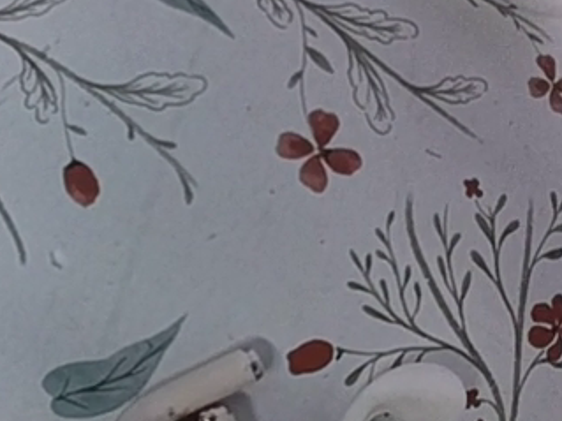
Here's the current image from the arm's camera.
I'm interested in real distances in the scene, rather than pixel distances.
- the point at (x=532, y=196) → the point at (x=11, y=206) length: 10 cm.
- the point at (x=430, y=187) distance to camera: 11 cm.
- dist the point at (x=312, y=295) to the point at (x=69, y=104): 5 cm.
